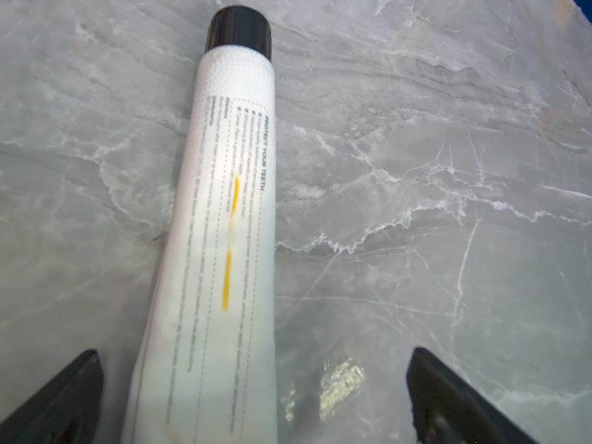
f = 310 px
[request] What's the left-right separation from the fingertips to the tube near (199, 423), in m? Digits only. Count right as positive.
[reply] -0.017
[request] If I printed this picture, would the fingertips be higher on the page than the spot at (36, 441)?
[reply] yes
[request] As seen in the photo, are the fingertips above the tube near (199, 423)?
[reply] yes
